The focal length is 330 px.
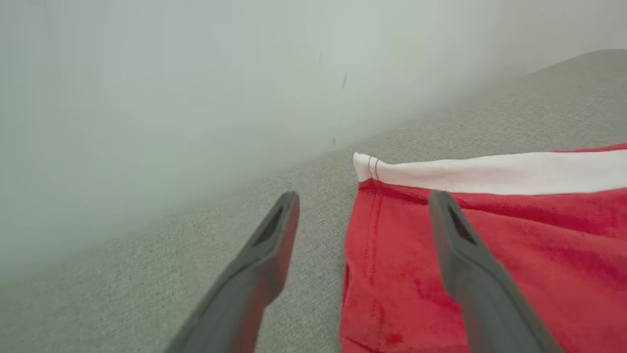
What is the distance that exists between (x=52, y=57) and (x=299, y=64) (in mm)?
219

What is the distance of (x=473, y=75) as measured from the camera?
1.711 ft

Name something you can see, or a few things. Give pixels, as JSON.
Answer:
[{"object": "garment", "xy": [602, 259]}]

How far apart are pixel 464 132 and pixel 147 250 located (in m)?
0.273

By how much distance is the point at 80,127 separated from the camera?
315 mm

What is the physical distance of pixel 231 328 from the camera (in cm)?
6.8

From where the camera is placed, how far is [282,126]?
410 millimetres

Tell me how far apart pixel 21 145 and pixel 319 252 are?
282 millimetres

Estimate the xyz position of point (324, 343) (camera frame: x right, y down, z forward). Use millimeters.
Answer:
(5, 76, 150)

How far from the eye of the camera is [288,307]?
16.8 centimetres

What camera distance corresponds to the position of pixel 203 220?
239mm

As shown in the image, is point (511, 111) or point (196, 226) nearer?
point (196, 226)

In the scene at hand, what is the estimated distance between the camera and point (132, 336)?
166mm

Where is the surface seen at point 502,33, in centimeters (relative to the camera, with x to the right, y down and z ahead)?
(31.2, -23.9, 50.2)

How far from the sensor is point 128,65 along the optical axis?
12.12 inches

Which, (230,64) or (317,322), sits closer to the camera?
(317,322)

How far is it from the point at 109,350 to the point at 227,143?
0.834 ft

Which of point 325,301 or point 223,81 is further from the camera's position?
point 223,81
